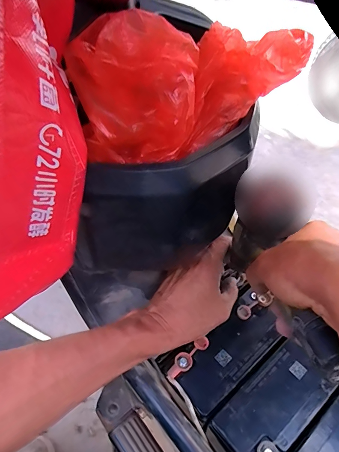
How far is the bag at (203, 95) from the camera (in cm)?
25.9
